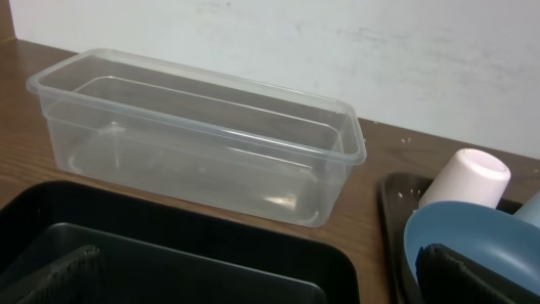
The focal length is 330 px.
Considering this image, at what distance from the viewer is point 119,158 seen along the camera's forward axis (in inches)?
12.80

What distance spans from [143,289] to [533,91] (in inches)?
25.66

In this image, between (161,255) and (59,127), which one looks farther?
(59,127)

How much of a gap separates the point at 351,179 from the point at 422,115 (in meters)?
0.250

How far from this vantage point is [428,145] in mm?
569

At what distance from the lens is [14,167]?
1.095 ft

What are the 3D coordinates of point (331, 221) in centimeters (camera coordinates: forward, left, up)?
(36.6, -6.7, -7.6)

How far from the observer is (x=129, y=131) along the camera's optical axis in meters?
0.302

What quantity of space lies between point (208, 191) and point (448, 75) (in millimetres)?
454

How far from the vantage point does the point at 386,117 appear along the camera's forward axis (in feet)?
1.983

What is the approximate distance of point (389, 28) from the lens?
0.525 metres

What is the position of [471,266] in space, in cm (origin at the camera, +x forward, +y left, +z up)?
(7.8, -4.7, -2.7)

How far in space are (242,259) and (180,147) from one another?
11.4 cm

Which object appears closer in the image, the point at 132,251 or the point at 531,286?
the point at 132,251

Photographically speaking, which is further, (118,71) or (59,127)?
(118,71)

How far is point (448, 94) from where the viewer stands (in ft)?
1.879

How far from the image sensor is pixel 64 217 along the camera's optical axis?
0.285 metres

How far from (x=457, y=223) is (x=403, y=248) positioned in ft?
0.333

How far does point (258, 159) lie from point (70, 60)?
0.769 ft

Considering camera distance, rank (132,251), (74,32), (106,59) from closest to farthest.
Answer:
(132,251)
(106,59)
(74,32)

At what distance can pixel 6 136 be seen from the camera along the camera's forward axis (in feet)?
1.226

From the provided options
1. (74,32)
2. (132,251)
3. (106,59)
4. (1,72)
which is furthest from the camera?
(74,32)

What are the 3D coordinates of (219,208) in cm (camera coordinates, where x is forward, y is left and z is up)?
(34.6, 5.3, -5.8)
